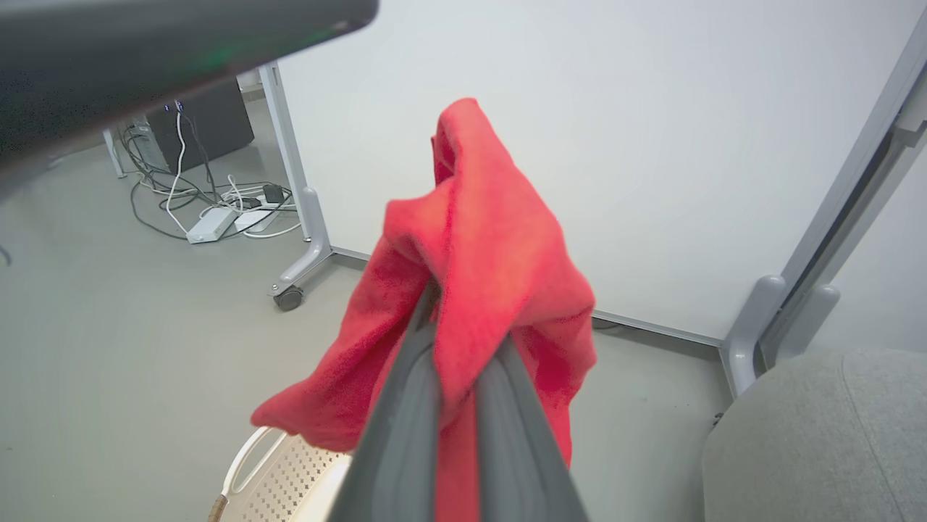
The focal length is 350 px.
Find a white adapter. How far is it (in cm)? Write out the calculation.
Position in the image: (211, 227)
Edges: (194, 244), (230, 208)
Apparent size = √((230 - 194)² + (244 - 208)²) = 51 px
Real size ≈ 17.5 cm
Distance = focal length × real size / apparent size = 350 × 17.5 / 51 = 120.1 cm
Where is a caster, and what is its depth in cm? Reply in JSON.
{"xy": [287, 299], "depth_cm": 83.2}
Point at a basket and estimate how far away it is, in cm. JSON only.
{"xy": [287, 490], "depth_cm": 47.3}
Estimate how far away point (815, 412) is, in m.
0.29
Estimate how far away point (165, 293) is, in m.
0.90
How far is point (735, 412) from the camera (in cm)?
41.0
